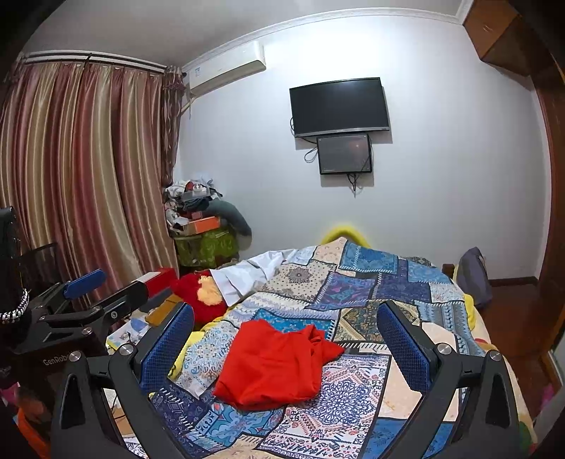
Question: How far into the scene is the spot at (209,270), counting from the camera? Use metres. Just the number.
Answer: 0.86

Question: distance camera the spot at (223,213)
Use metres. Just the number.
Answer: 1.83

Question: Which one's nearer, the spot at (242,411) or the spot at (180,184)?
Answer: spot at (242,411)

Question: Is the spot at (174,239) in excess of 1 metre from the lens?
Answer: Yes

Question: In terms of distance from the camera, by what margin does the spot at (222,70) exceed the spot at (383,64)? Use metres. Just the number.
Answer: 0.37

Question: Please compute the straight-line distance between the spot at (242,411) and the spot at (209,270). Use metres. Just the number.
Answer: 0.60

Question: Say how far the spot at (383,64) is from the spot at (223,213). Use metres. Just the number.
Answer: 1.89

